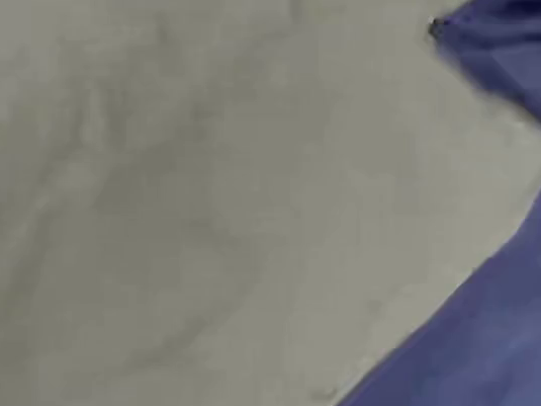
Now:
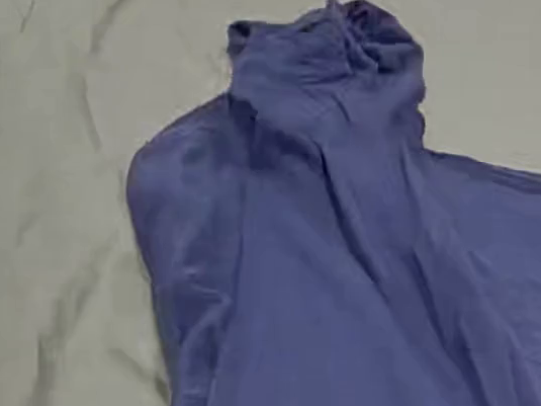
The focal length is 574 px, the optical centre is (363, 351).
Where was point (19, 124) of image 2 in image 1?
[347, 83]
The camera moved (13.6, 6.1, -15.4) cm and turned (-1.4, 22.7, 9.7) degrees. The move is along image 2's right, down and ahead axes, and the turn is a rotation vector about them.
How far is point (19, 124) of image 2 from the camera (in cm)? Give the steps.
Match in image 1: (347, 83)
Lens distortion: too large to triangulate
Estimated depth ~ 32.3 cm
